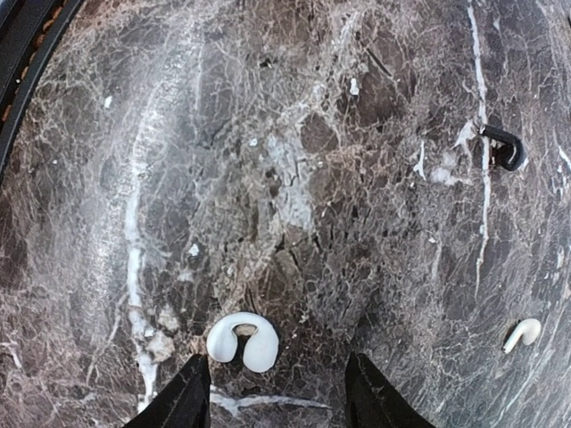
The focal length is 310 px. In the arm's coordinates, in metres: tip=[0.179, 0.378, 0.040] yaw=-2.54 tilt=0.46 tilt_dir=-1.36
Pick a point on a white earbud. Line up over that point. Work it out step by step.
White earbud: at (260, 349)
Going straight down, the gripper lands at: (270, 349)
Gap right in the picture ≈ -0.004 m
Gap up in the picture ≈ -0.001 m
Picture right, in the arm's axes = (cos(yaw), sin(yaw)) = (cos(-2.54), sin(-2.54)) = (-0.824, -0.566)
Picture up, in the arm's axes = (-sin(yaw), cos(yaw)) = (0.566, -0.824)
Move = gap right · picture right + gap up · picture up = -0.004 · (-0.824, -0.566) + (-0.001) · (0.566, -0.824) = (0.003, 0.003) m
New position = tip + move = (0.179, 0.378) + (0.003, 0.003) = (0.182, 0.381) m
Distance to move = √(0.003² + 0.003²) = 0.004 m
Lined up before the move (within 0.02 m)? 0.004 < 0.02, so yes
